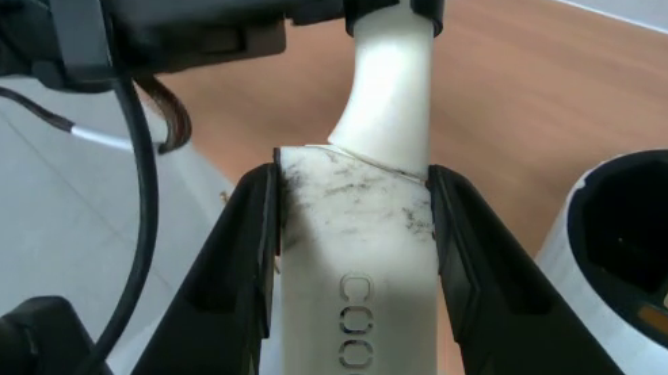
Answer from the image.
Figure out the depth difference between the spot at pixel (156, 293) and the closer spot at pixel (508, 179)
[A] 67.7 cm
[B] 141.8 cm
A
Checking: how far is the spot at pixel (117, 213) from my camera right now?
[A] 64.1 cm
[B] 102.7 cm
B
Guess how far the spot at pixel (247, 69) is from the lens.
[A] 78.9 cm
[B] 152.4 cm
A
how far apart the spot at pixel (508, 179) and the spot at pixel (247, 69)
[A] 48.0 cm
[B] 24.9 cm
A
Depth-wise, the spot at pixel (354, 107) or the spot at pixel (128, 198): which comes first?
[A] the spot at pixel (128, 198)
[B] the spot at pixel (354, 107)
B
What's the camera's distance to the spot at pixel (416, 49)?
[A] 13.4 cm
[B] 19.2 cm
A
